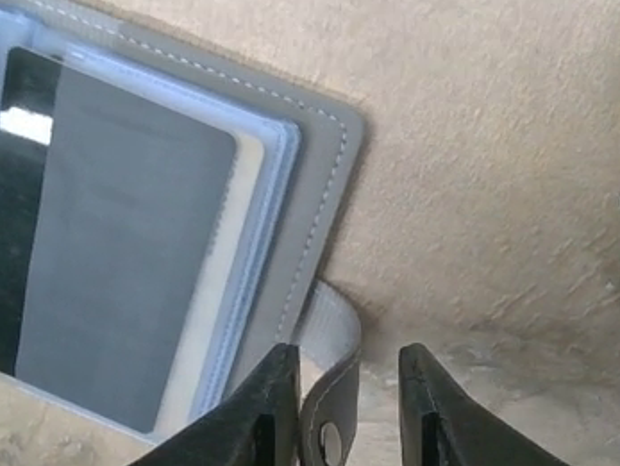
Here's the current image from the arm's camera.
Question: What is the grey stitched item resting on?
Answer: It is resting on a beige, slightly textured surface.

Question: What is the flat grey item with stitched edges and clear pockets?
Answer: A wallet or card holder

Question: Could you tell me how far apart pixel [481, 152] and the snap strap located at [329, 445] really are?
Answer: 2.8 inches.

Question: What's the camera depth reading for pixel [340, 391]?
Answer: 6.2 inches.

Question: Find the depth of the snap strap located at [329, 445].
Answer: 5.8 inches.

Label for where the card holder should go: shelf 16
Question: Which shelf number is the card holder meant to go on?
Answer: The card holder should go on shelf 16.

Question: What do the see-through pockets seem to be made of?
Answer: Clear plastic

